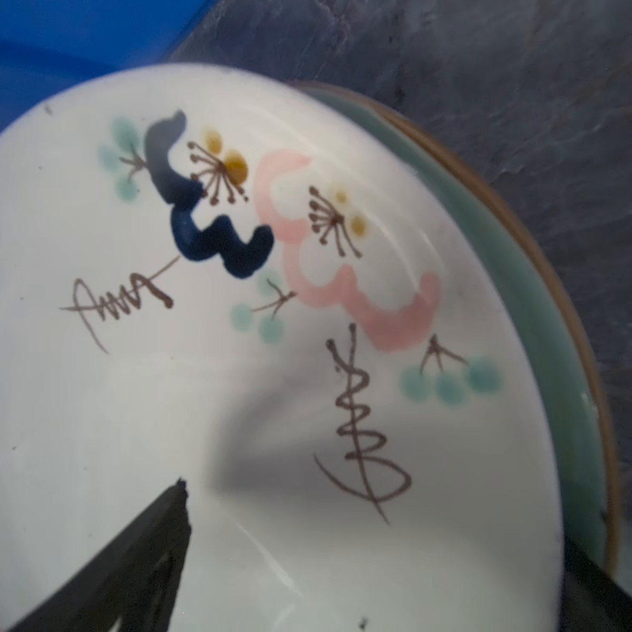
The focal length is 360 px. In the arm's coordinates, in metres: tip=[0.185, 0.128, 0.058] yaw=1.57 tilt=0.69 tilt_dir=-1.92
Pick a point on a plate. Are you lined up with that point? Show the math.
Plate: at (201, 294)
Spot straight below the gripper: (336, 506)
Offset right in the picture ≈ -0.044 m
Offset up in the picture ≈ 0.048 m
Picture right, in the arm's axes = (cos(yaw), sin(yaw)) = (cos(1.57), sin(1.57)) = (0.001, 1.000)
Picture up, in the arm's axes = (-sin(yaw), cos(yaw)) = (-1.000, 0.001)
Move = offset right × picture right + offset up × picture up = -0.044 × (0.001, 1.000) + 0.048 × (-1.000, 0.001) = (-0.048, -0.044) m
New position = tip + move = (0.185, 0.128) + (-0.048, -0.044) = (0.137, 0.084) m
Length of the move = √((-0.048)² + (-0.044)²) = 0.065 m
Lined up (within 0.02 m)? 0.065 ≥ 0.02, so no
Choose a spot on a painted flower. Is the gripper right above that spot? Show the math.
Painted flower: at (331, 224)
Spot straight below the gripper: (336, 506)
Offset right in the picture ≈ -0.005 m
Offset up in the picture ≈ 0.068 m
Picture right, in the arm's axes = (cos(yaw), sin(yaw)) = (cos(1.57), sin(1.57)) = (0.001, 1.000)
Picture up, in the arm's axes = (-sin(yaw), cos(yaw)) = (-1.000, 0.001)
Move = offset right × picture right + offset up × picture up = -0.005 × (0.001, 1.000) + 0.068 × (-1.000, 0.001) = (-0.068, -0.005) m
New position = tip + move = (0.185, 0.128) + (-0.068, -0.005) = (0.117, 0.123) m
Length of the move = √((-0.068)² + (-0.005)²) = 0.068 m
Lined up (within 0.02 m)? 0.068 ≥ 0.02, so no
